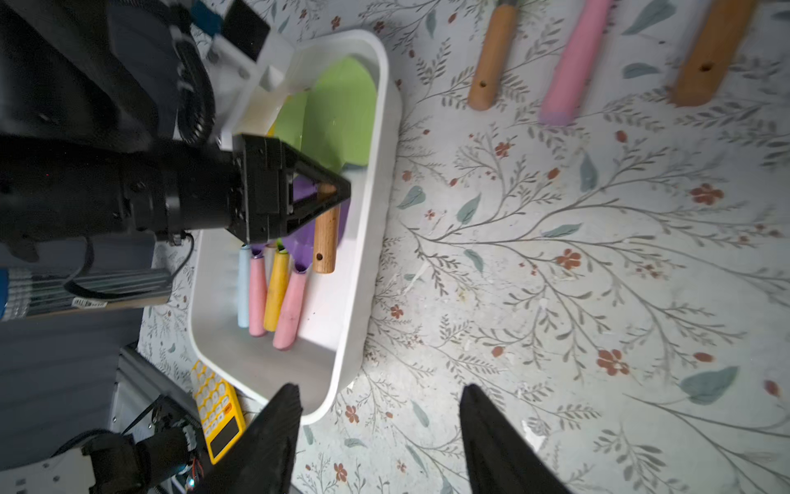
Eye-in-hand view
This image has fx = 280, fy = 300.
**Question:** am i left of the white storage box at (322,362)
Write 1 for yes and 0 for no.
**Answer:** 0

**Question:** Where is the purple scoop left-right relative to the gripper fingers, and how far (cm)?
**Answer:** 9 left

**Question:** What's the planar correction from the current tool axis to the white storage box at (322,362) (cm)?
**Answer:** 7 left / 18 down

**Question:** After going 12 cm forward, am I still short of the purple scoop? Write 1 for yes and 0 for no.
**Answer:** 1

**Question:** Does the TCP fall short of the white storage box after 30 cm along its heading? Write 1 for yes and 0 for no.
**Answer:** 0

